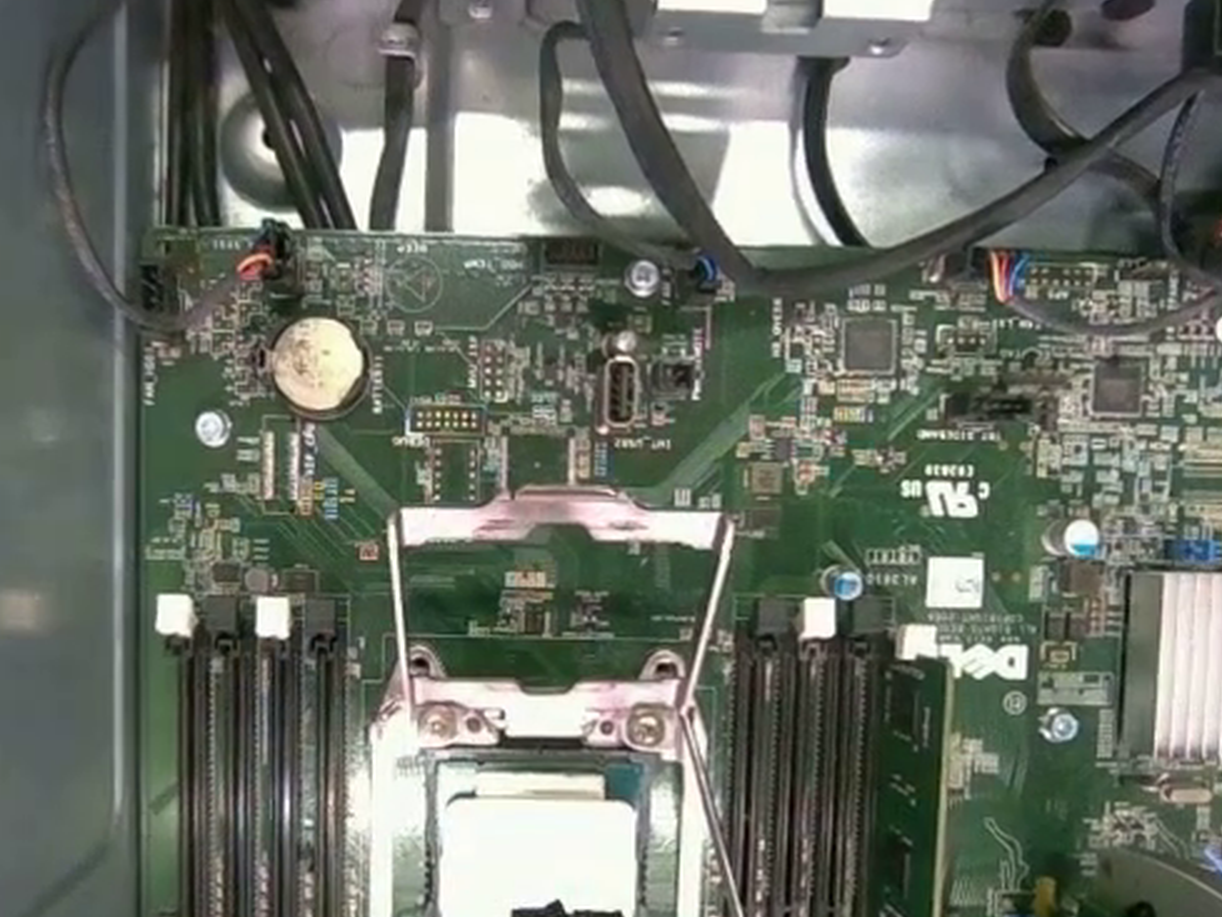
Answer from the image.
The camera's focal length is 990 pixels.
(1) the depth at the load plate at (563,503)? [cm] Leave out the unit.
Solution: 22.1
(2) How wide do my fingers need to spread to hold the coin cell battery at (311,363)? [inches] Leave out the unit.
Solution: 0.9
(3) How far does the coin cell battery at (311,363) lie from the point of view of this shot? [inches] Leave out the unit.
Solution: 8.4
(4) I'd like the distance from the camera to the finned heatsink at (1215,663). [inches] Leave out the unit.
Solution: 8.6
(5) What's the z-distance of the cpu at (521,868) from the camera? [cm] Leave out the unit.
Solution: 22.0
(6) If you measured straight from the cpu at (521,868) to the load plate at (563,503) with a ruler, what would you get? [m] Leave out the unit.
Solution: 0.082
